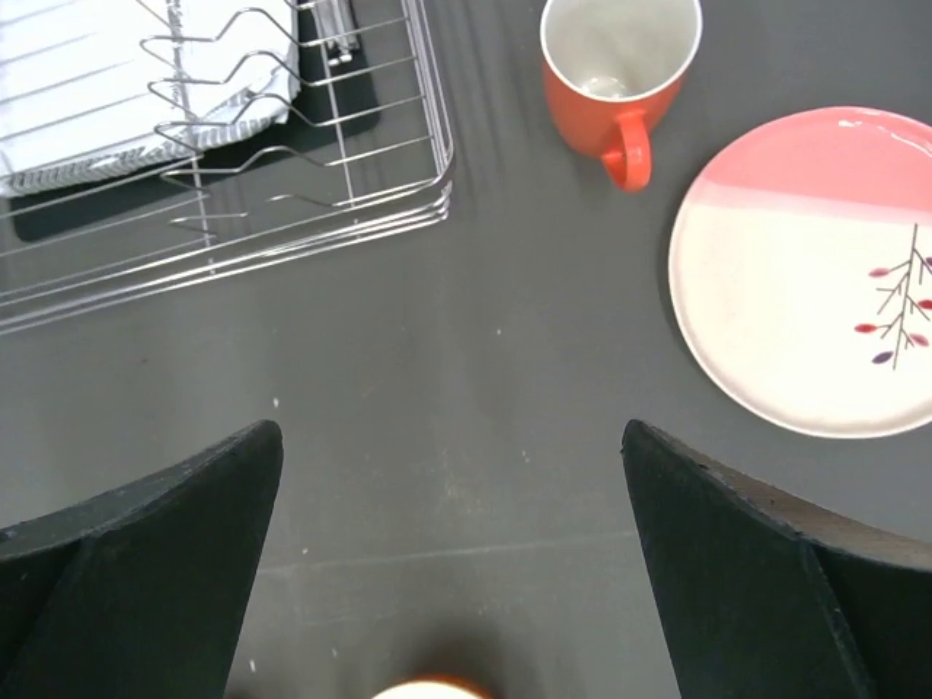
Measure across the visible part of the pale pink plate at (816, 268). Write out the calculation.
True size ≈ 20.4 cm
Opposite edges: (800, 114), (800, 431)
Size in pixels = 431 - 114 = 317 px
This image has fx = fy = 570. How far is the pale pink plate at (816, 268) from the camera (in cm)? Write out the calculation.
Distance = focal length * true size / size in pixels = 570 * 20.4 / 317 = 36.7 cm
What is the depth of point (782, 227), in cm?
36.7
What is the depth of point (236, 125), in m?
0.40
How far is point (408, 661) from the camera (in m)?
0.38
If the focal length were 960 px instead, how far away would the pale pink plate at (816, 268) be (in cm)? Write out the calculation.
Distance = focal length * true size / size in pixels = 960 * 20.4 / 317 = 61.8 cm
